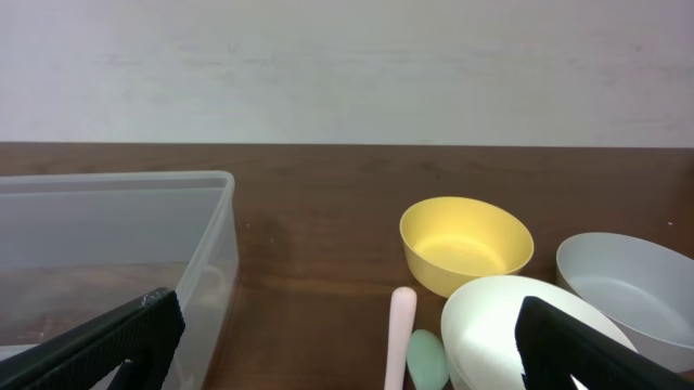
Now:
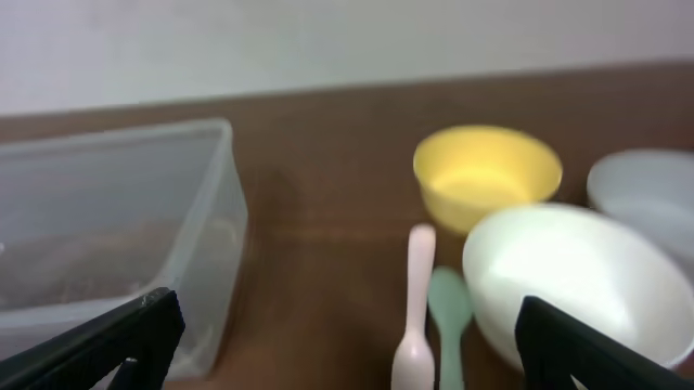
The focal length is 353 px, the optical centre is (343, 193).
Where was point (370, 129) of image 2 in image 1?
[361, 188]
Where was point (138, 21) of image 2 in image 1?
[153, 68]
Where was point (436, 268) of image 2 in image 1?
[415, 330]
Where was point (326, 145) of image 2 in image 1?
[319, 200]
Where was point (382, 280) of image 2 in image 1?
[364, 337]
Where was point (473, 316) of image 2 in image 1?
[449, 381]
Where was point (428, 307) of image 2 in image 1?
[407, 369]
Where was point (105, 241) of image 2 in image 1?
[93, 276]
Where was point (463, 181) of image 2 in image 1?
[445, 246]
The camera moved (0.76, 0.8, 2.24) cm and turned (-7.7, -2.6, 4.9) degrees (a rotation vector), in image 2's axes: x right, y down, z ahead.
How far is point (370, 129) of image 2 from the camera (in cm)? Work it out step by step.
Match in image 1: (361, 188)
Lens distortion: small
Without the rotation = (361, 188) rotated by (7.7, 2.6, -4.9) degrees = (375, 138)
Parallax in y = 138 - 129 = 9 px, too small to triangulate
Depth by eye ~ 45.5 cm
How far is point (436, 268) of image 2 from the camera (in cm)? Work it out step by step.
Match in image 1: (415, 330)
Lens distortion: small
Without the rotation = (415, 330) rotated by (7.7, 2.6, -4.9) degrees = (438, 272)
Parallax in y = 272 - 268 = 4 px, too small to triangulate
Depth by eye ~ 27.5 cm
